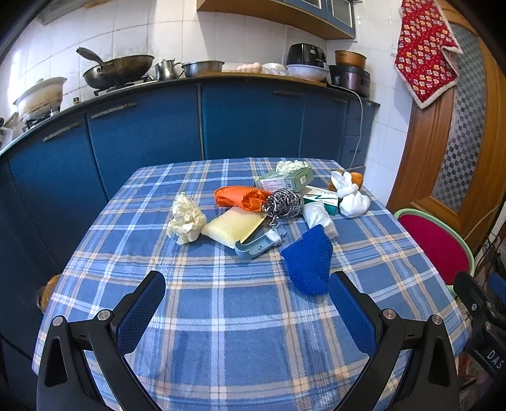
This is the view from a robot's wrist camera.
### Of the two sideways gaps around the knotted white bag at 351,198, is the gap to the left border the larger one?
Yes.

### Which way should I slide the picture under the crop box to centre the knotted white bag at 351,198, right or left?
Left.

### An arrow in the image starts at the steel scourer at 282,204 and ends at the crumpled paper wad at 186,218. Ignoring vertical movement, which way does it point, left or right?
Left.

